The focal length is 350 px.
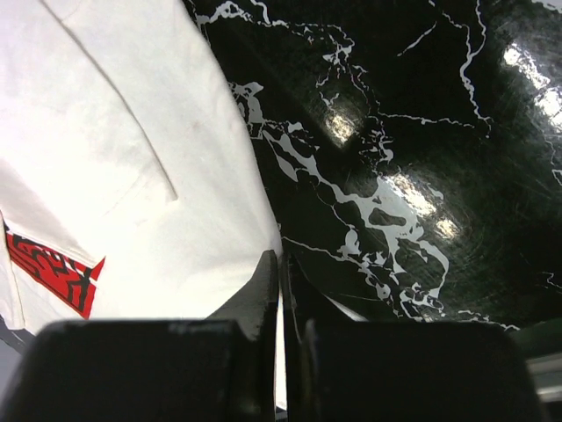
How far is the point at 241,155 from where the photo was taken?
170mm

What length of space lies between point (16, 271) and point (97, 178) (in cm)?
31.4

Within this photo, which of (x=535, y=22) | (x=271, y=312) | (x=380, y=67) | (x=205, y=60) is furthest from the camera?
(x=205, y=60)

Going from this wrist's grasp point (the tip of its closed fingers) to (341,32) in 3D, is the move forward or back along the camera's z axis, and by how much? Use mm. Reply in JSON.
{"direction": "back", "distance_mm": 18}

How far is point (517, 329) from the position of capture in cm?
17.3

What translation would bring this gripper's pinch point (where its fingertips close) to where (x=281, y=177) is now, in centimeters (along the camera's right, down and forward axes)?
(0.0, -3.9, 3.2)

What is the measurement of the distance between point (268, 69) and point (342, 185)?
0.210 feet

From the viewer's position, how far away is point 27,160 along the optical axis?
0.255 metres

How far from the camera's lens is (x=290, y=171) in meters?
0.177

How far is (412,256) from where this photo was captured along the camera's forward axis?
175mm

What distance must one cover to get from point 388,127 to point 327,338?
0.127 m

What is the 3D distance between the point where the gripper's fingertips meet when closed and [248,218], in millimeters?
44

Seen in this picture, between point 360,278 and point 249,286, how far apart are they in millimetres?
110

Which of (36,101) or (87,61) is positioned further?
(36,101)

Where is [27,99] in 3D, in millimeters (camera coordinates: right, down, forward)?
(-166, -74, 219)

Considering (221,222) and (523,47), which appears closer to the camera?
(523,47)

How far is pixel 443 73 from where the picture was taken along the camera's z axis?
0.409 ft

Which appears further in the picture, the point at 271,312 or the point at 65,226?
the point at 65,226

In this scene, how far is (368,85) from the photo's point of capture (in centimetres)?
13.8

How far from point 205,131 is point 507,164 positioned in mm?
134

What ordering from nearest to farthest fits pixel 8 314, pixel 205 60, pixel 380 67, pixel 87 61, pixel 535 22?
pixel 535 22, pixel 380 67, pixel 205 60, pixel 87 61, pixel 8 314

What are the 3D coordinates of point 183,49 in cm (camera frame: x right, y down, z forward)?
(-4.7, -7.6, 15.7)

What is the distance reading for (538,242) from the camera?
144 millimetres

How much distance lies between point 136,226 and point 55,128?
0.265ft

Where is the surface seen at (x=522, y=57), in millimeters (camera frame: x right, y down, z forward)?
(79, -52, 113)

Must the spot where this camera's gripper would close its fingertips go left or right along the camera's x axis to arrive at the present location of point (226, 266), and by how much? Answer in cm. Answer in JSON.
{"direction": "left", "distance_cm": 3.4}

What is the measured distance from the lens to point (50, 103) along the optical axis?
0.211 m
